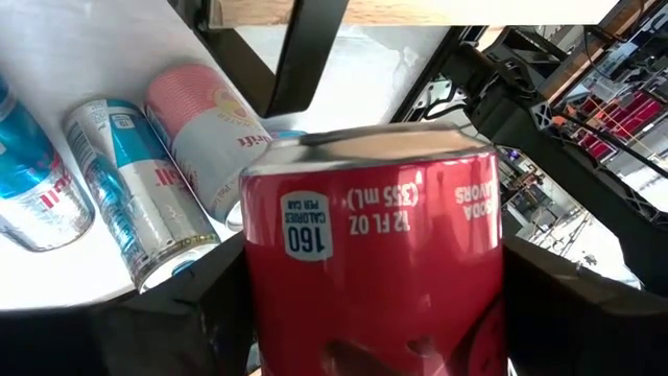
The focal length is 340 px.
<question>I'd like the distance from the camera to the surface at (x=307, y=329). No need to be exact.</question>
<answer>7 cm.</answer>
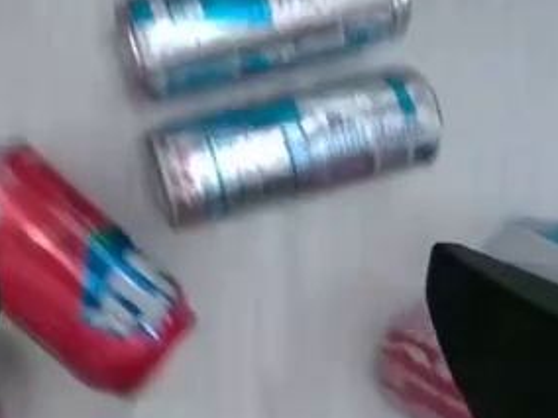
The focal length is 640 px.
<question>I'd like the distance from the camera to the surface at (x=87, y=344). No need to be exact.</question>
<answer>27 cm.</answer>
